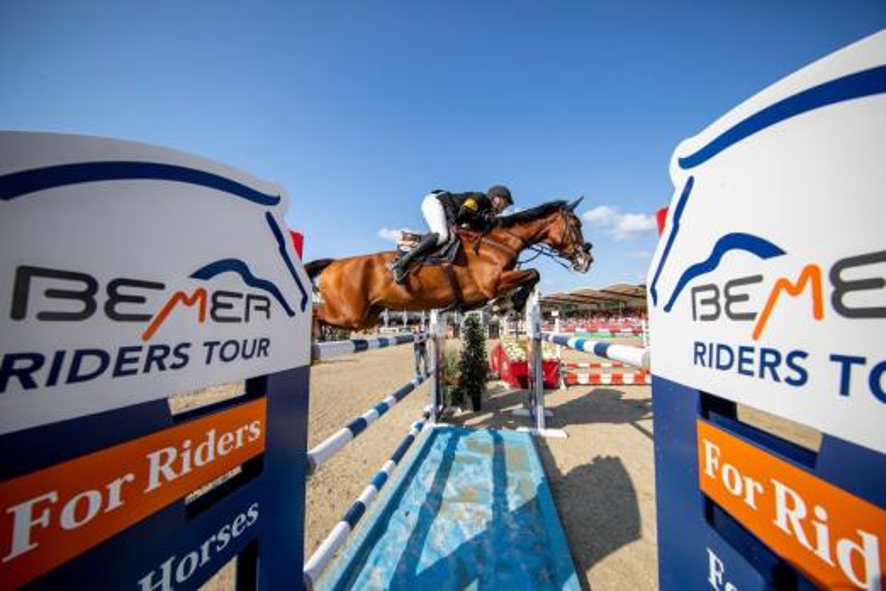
Query: check: width of the bay horse at column 472, row 270 < 0.3 m?
Result: no
Query: Say the depth of the white sign board at column 783, row 250. In m, please.
Result: 0.91 m
Query: Let me know the depth of the rider at column 448, row 216. In m, please.
Result: 3.51 m
